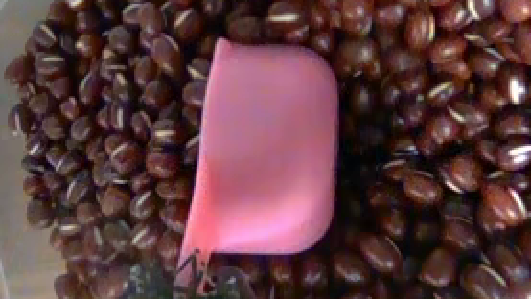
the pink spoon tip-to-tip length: 3.8 cm
